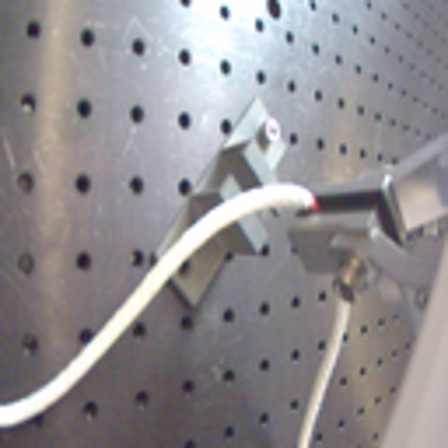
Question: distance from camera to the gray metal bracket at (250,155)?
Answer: 157 mm

